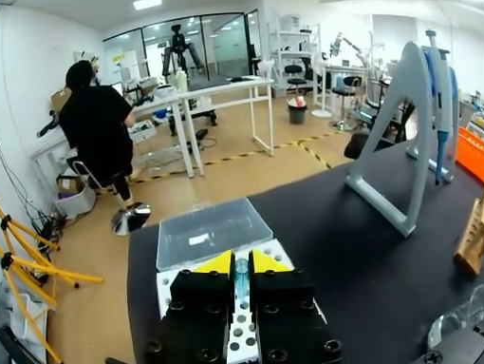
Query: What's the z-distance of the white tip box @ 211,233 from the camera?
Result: 28 cm
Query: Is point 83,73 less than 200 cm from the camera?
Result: yes
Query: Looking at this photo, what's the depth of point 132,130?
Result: 277 cm
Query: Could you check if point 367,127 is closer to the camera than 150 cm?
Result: no
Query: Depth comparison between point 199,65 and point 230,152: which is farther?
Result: point 199,65
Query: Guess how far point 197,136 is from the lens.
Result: 253 cm
